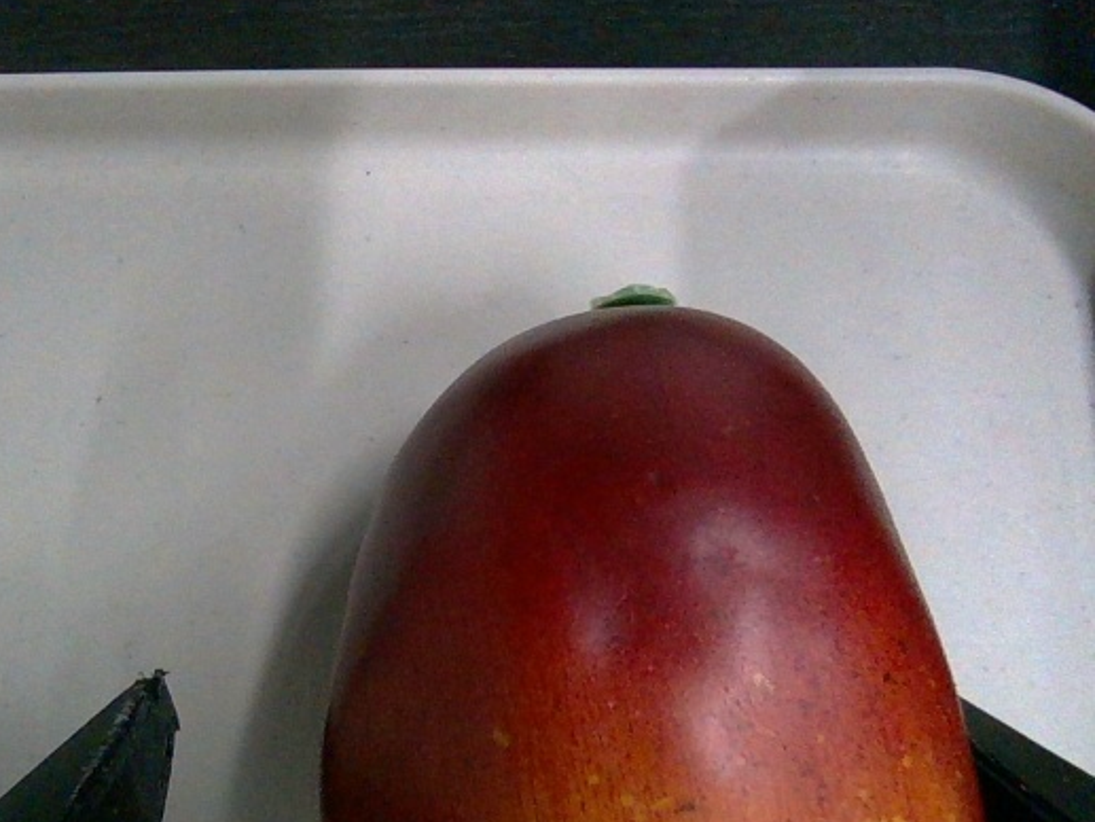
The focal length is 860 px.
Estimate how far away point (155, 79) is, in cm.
13.0
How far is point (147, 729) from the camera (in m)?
0.093
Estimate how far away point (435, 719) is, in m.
0.072
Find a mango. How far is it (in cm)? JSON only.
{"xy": [663, 681], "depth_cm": 6.6}
